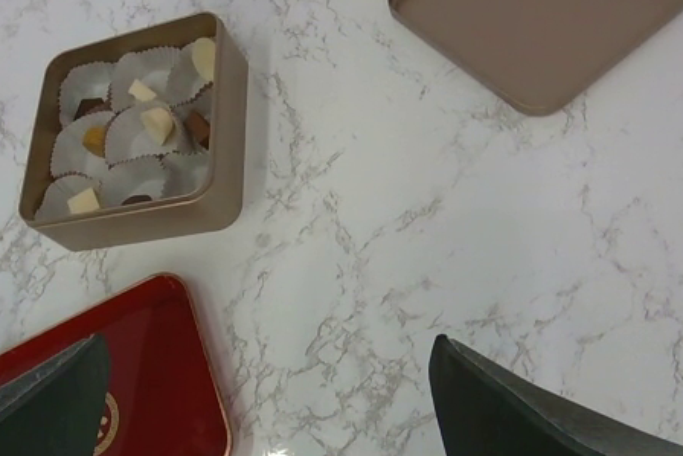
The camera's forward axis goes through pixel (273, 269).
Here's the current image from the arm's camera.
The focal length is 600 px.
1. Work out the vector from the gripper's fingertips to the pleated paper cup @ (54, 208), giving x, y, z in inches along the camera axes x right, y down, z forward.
(-7.7, -3.0, 15.1)
